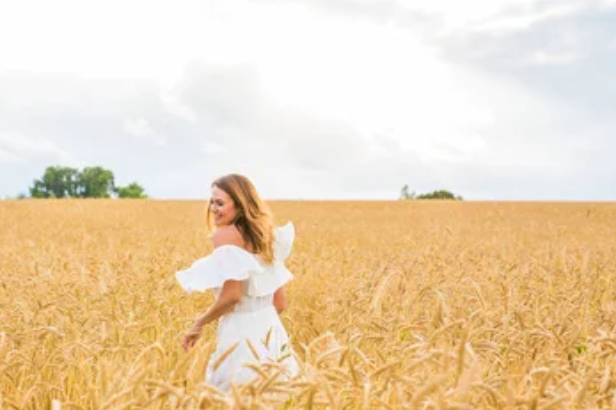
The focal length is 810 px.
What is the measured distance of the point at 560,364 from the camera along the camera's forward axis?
466cm

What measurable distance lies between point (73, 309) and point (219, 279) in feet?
4.26

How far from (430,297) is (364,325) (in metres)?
1.71

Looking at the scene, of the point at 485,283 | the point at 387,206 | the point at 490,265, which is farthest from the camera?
the point at 387,206

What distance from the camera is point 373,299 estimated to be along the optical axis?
252 inches

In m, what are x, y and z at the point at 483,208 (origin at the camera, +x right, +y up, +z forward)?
(6.83, -0.13, 32.79)

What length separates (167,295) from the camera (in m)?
7.85

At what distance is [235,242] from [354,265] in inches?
220

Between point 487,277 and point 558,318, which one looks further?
point 487,277

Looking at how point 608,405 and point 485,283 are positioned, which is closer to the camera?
point 608,405

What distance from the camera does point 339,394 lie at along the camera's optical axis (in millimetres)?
3167

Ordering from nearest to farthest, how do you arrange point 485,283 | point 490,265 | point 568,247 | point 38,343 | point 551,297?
point 38,343 < point 551,297 < point 485,283 < point 490,265 < point 568,247

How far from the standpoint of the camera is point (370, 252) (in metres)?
13.0

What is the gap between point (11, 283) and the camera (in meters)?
7.69

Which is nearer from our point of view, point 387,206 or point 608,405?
point 608,405

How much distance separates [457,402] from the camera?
2712 mm

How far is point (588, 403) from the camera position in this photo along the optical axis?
11.5 ft

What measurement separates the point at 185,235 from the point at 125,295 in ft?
31.0

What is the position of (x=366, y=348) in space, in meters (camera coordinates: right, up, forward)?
(0.38, -0.94, 5.44)

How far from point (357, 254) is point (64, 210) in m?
18.1

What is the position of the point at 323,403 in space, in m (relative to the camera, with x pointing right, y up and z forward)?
(0.06, -0.83, 3.45)

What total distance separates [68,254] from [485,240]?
810 cm

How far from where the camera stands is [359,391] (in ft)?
10.6
